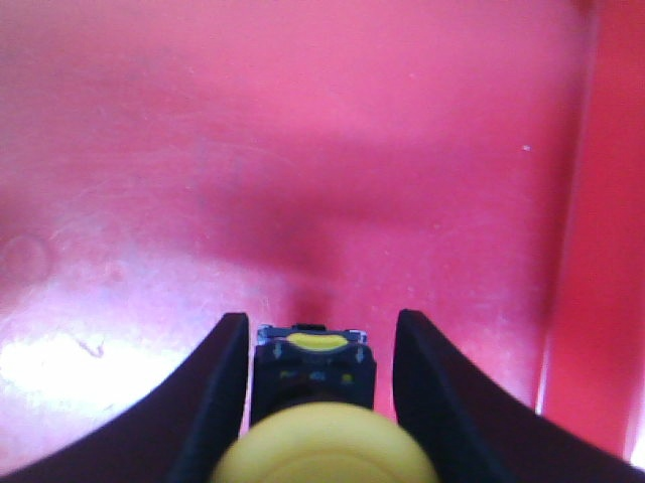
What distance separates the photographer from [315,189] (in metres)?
0.167

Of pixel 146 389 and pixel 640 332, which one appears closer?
pixel 640 332

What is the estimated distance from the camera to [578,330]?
0.517ft

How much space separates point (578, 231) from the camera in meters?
0.162

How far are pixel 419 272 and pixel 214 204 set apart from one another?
0.073 m

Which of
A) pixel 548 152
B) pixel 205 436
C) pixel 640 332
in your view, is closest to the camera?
pixel 205 436

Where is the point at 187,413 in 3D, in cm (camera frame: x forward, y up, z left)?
(7.5, -2.8, 2.0)

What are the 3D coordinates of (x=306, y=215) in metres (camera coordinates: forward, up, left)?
(0.168, 0.003, 0.005)

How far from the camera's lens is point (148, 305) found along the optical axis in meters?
0.169

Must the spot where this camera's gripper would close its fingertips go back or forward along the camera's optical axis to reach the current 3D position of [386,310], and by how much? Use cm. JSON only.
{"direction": "forward", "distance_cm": 4.9}

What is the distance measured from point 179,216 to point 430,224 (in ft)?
0.277

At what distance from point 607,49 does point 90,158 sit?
17.0 cm

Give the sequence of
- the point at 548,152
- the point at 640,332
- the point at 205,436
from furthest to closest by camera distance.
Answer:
1. the point at 548,152
2. the point at 640,332
3. the point at 205,436

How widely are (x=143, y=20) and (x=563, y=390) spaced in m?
0.182

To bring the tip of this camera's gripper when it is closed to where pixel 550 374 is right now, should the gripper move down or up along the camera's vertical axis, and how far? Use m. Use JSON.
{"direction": "down", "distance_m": 0.020}

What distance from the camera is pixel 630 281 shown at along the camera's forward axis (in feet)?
0.468

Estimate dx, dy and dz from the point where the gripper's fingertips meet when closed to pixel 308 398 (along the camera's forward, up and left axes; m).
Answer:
(-0.019, -0.005, 0.003)

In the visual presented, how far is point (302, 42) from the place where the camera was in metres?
0.165

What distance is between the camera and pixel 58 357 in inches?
6.68

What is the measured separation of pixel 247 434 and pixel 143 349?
101 millimetres

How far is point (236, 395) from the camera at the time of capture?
0.101 metres

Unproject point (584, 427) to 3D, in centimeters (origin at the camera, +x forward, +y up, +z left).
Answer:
(15.2, -6.1, -7.9)

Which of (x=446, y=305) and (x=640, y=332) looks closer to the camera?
(x=640, y=332)

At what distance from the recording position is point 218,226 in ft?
0.550

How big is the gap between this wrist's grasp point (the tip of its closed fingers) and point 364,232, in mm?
57

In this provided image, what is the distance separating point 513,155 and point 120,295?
0.140 metres
